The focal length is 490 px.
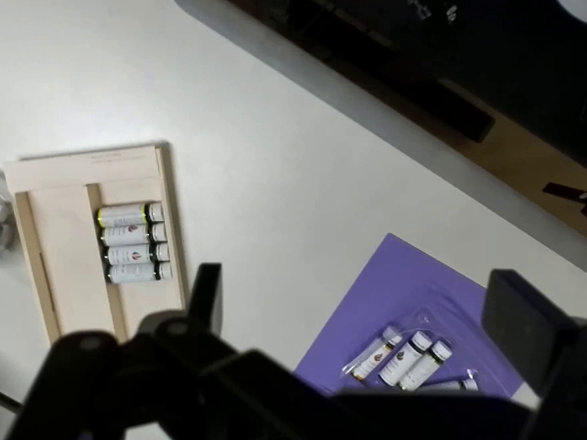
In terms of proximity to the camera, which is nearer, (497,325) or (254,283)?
(497,325)

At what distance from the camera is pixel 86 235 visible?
59.1 centimetres

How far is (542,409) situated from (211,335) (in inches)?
2.62

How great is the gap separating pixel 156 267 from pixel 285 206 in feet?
0.569

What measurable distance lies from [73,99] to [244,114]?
0.197 metres

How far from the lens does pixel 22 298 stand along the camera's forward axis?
61.2 centimetres

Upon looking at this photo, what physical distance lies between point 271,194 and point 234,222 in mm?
57

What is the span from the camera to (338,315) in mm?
625

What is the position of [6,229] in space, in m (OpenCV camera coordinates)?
(-0.350, 0.011, 0.578)

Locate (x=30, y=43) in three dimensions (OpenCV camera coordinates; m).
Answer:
(-0.293, -0.197, 0.533)

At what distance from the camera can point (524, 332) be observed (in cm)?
14.0

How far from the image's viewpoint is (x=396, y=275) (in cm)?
61.1

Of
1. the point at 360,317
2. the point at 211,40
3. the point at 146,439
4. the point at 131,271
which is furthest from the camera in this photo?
the point at 146,439

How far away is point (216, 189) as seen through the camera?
58.0cm

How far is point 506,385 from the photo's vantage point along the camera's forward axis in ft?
2.135

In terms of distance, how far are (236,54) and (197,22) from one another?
0.053 m

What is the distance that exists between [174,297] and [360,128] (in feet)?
1.019

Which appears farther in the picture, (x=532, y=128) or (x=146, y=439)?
(x=146, y=439)

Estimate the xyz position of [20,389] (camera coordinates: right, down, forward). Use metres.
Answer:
(-0.375, 0.234, 0.646)

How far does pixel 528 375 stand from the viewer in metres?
0.138

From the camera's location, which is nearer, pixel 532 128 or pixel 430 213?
pixel 532 128

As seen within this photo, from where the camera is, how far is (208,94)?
21.69 inches

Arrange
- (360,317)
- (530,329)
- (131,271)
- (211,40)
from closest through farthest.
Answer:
(530,329) < (211,40) < (131,271) < (360,317)
